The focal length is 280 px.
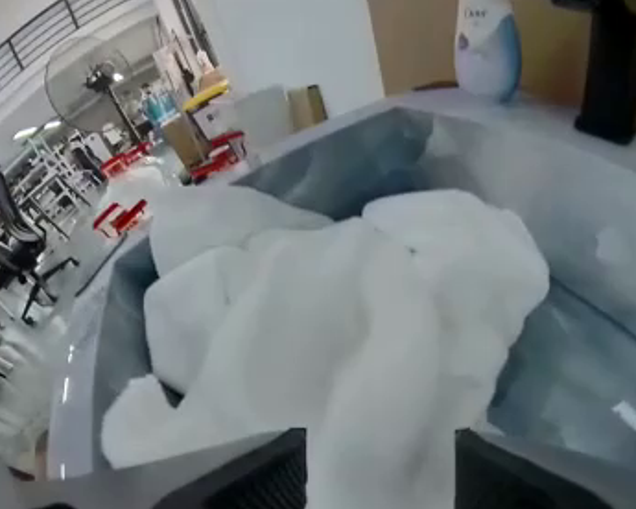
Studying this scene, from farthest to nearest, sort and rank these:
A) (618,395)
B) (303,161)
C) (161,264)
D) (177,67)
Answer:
(177,67) → (303,161) → (161,264) → (618,395)

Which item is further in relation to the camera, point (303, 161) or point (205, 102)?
point (205, 102)

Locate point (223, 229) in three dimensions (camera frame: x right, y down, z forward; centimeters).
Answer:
(-8.4, -2.3, 25.4)

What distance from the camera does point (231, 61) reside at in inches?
63.15

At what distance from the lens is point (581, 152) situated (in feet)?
0.466

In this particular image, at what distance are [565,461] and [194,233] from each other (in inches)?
11.14

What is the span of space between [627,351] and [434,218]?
0.206 metres

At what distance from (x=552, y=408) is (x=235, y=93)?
217.5cm

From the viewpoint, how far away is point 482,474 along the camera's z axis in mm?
57

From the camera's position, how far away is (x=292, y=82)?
98.8 cm

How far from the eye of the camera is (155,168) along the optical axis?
3.848 ft

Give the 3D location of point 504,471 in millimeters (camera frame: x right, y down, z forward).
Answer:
(46, 55, 48)

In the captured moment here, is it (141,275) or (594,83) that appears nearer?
(594,83)

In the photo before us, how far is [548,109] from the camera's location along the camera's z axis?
0.205 m

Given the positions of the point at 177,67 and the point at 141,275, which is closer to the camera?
the point at 141,275

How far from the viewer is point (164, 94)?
4.503 metres

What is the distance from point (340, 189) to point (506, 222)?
192mm

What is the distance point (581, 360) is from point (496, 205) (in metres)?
0.167

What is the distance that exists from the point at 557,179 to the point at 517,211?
0.057 meters

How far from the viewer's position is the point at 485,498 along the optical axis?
0.053m

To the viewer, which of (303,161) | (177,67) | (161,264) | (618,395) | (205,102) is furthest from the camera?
(177,67)

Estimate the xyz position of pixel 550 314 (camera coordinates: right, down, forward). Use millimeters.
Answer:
(205, 48, 190)

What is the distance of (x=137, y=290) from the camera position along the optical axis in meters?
0.262
